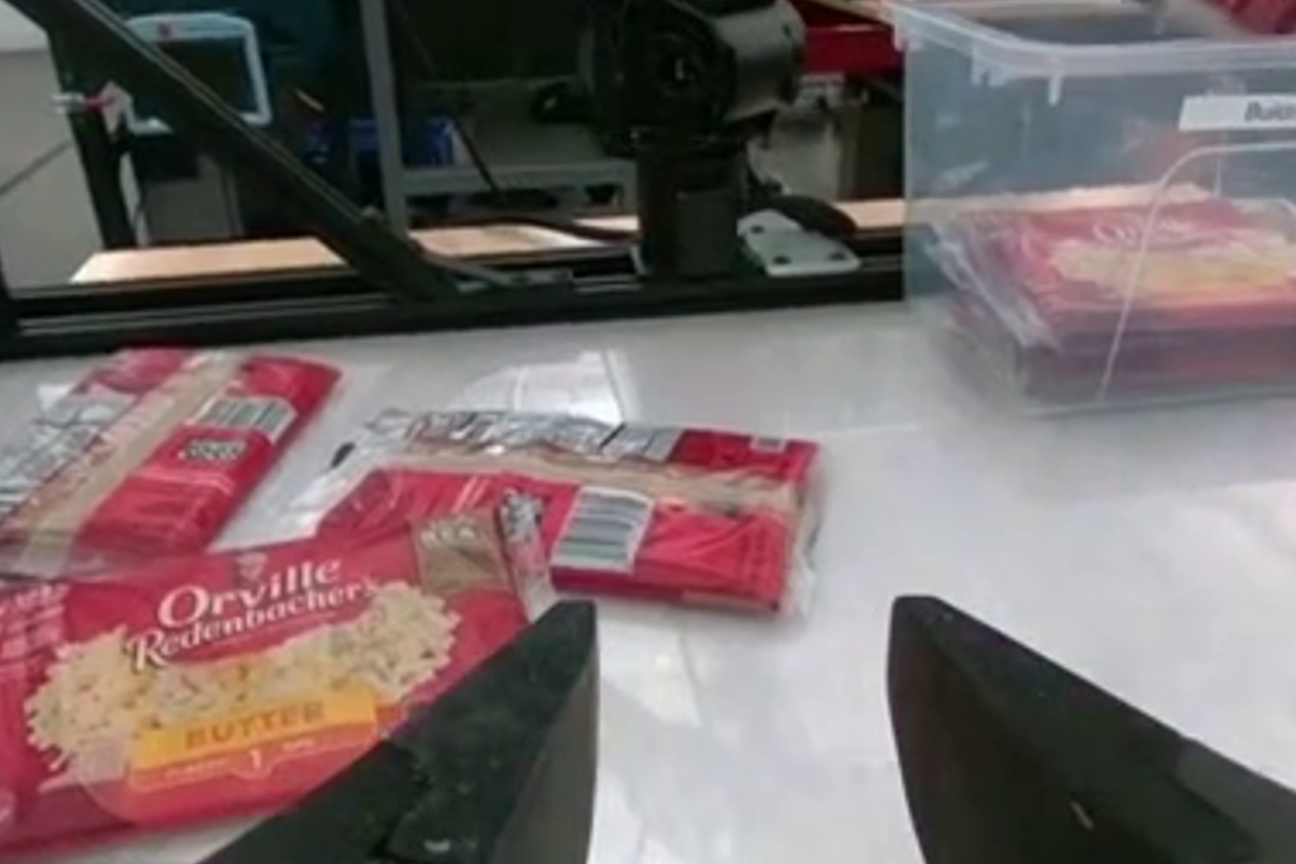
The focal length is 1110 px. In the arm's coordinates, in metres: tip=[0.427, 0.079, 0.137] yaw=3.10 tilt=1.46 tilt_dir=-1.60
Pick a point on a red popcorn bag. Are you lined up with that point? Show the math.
Red popcorn bag: at (677, 516)
Where the gripper would land if lowered vertically: below the picture
Gap right in the picture ≈ -0.006 m
Gap up in the picture ≈ 0.222 m
Picture right, in the arm's axes = (cos(yaw), sin(yaw)) = (cos(3.10), sin(3.10)) = (-0.999, 0.042)
Picture up, in the arm's axes = (-sin(yaw), cos(yaw)) = (-0.042, -0.999)
Move = gap right × picture right + gap up × picture up = -0.006 × (-0.999, 0.042) + 0.222 × (-0.042, -0.999) = (-0.003, -0.222) m
Target = tip + move = (0.427, 0.079) + (-0.003, -0.222) = (0.424, -0.143) m
Length of the move = √((-0.003)² + (-0.222)²) = 0.222 m
Lined up (within 0.02 m)? 0.222 ≥ 0.02, so no
